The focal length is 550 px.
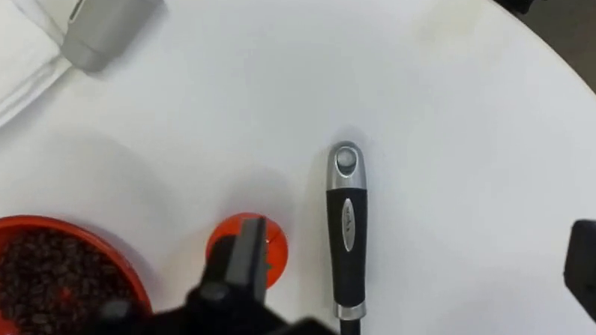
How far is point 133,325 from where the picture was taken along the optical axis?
0.102 meters

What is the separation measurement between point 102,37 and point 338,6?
6.46 inches

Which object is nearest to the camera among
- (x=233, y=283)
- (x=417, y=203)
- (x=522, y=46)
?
(x=233, y=283)

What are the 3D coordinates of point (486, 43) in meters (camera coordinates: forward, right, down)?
(0.383, 0.132, -0.087)

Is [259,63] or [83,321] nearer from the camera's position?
[259,63]

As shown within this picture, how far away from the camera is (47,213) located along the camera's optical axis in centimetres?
42.9

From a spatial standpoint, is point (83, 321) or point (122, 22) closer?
point (122, 22)

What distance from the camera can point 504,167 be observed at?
401mm

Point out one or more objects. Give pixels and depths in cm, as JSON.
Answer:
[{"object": "tomato", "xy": [277, 254], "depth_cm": 38.6}, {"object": "tipped grey cup", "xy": [109, 17], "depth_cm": 37.7}]

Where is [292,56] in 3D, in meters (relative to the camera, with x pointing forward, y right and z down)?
(0.394, -0.004, -0.079)

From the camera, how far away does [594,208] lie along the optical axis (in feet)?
1.323

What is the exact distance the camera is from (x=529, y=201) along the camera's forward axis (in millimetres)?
406

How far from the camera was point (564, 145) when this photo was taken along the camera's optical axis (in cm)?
39.5

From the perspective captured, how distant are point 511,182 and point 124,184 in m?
0.290

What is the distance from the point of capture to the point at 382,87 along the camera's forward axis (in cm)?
39.5

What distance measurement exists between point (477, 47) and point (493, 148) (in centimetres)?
7.3

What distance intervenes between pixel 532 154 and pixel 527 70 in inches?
2.40

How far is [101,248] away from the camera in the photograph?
0.373m
